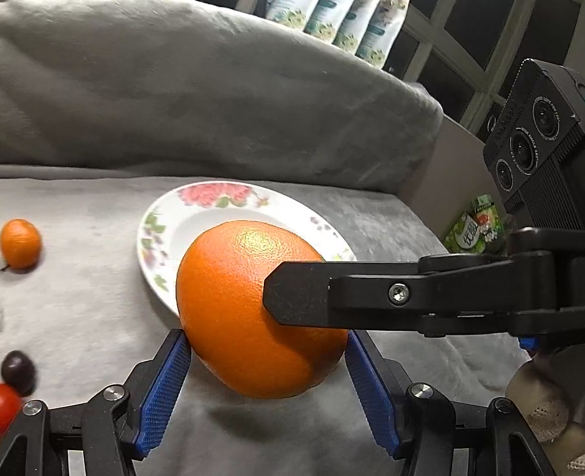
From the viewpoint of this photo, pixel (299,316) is 3.1 inches away.
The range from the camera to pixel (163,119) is 10.3 inches.
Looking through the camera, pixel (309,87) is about 12.6 inches away.
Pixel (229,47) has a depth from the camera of 9.6 inches.
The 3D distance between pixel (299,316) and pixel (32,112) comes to 11.9 inches.
